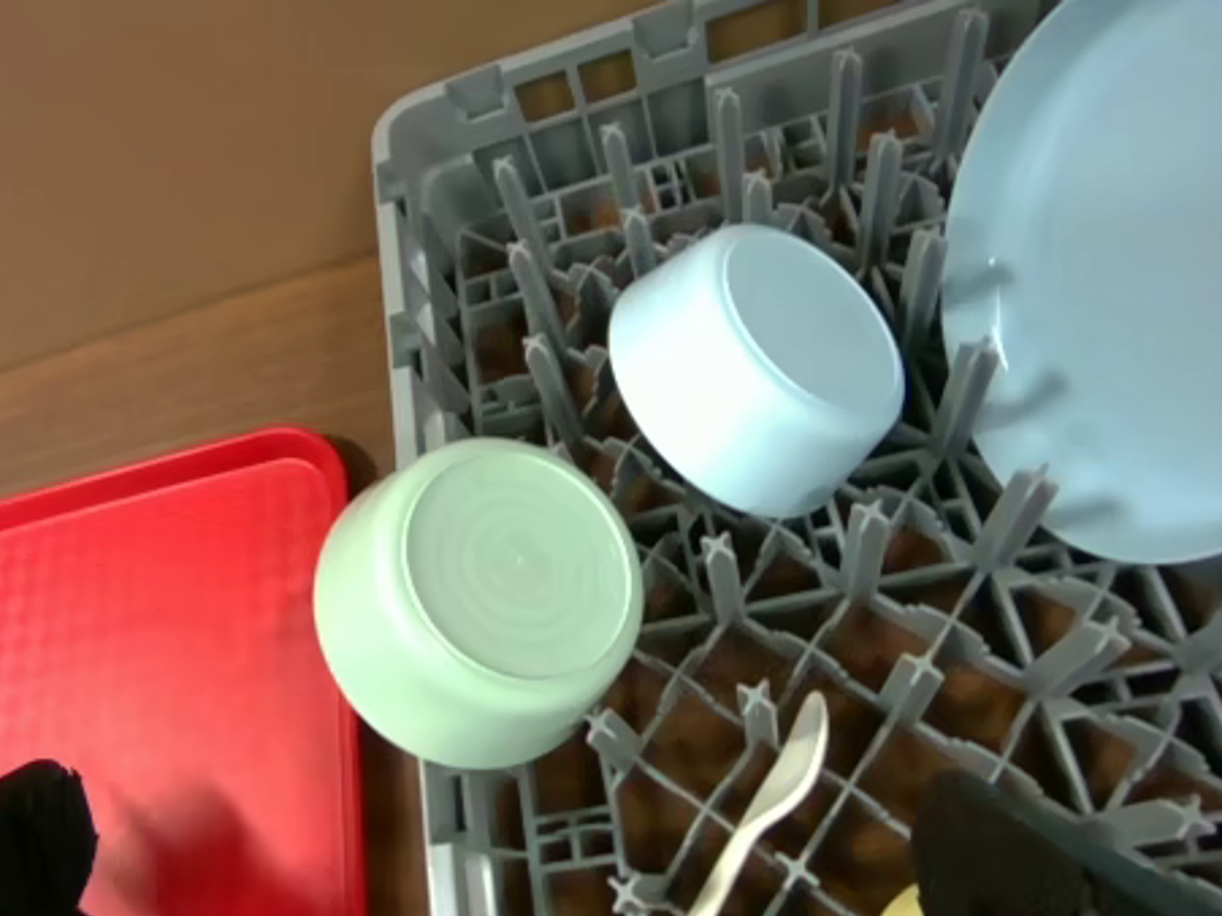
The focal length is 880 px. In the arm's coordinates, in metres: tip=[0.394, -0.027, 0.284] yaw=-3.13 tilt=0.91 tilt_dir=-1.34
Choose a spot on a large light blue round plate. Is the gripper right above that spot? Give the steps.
Large light blue round plate: at (1158, 269)
Spot straight below the gripper: (691, 884)
Error right in the image ≈ 0.178 m
Error up in the image ≈ 0.185 m
Image right, in the arm's axes = (cos(yaw), sin(yaw)) = (cos(-3.13), sin(-3.13)) = (-1.000, -0.012)
Image up, in the arm's axes = (-sin(yaw), cos(yaw)) = (0.012, -1.000)
Move = error right × image right + error up × image up = 0.178 × (-1.000, -0.012) + 0.185 × (0.012, -1.000) = (-0.176, -0.187) m
Target = tip + move = (0.394, -0.027) + (-0.176, -0.187) = (0.218, -0.214) m
Distance to move = √((-0.176)² + (-0.187)²) = 0.257 m
Lined up (within 0.02 m)? 0.257 ≥ 0.02, so no
